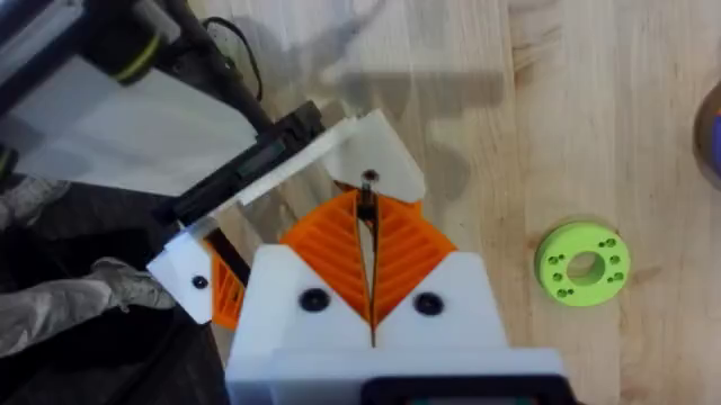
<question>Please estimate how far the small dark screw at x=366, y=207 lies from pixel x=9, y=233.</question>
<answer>approx. 1.594 m</answer>
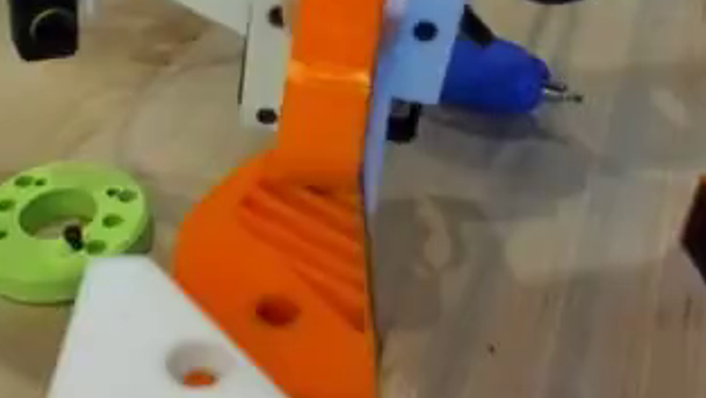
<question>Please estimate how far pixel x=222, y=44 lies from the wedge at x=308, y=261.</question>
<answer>approx. 0.432 m</answer>
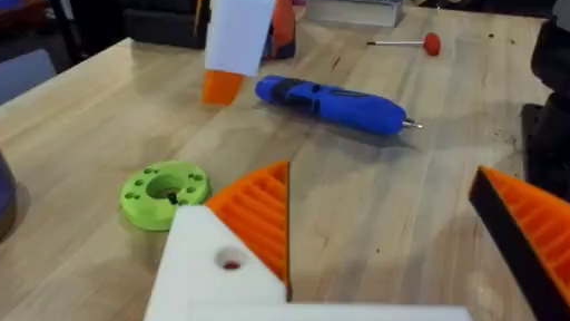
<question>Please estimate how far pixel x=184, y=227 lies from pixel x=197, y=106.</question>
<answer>approx. 0.449 m</answer>
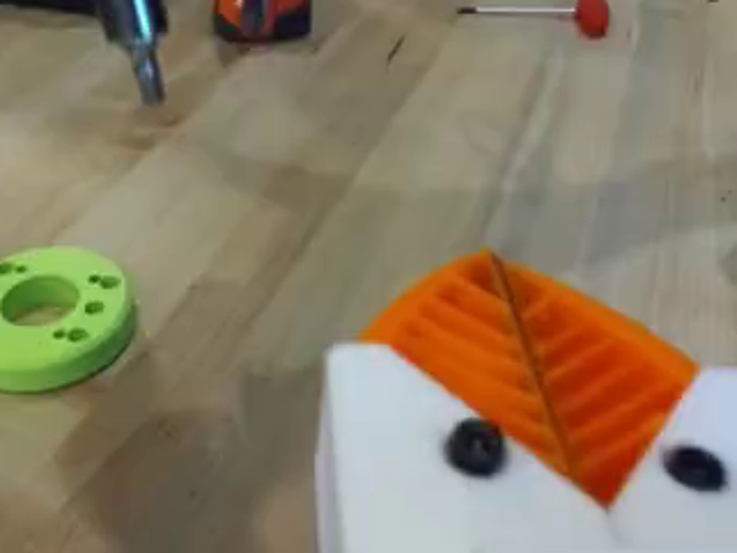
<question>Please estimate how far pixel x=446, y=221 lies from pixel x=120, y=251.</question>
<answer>approx. 0.188 m</answer>
